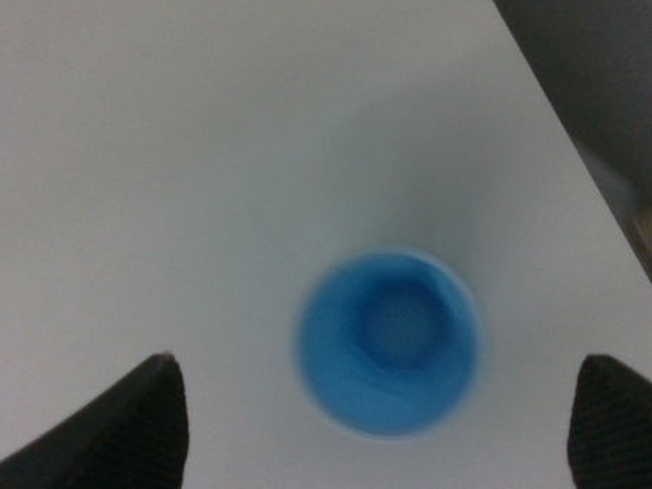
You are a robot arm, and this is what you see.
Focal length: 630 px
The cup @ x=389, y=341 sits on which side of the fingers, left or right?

My answer: right.

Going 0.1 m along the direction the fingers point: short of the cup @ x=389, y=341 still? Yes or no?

yes

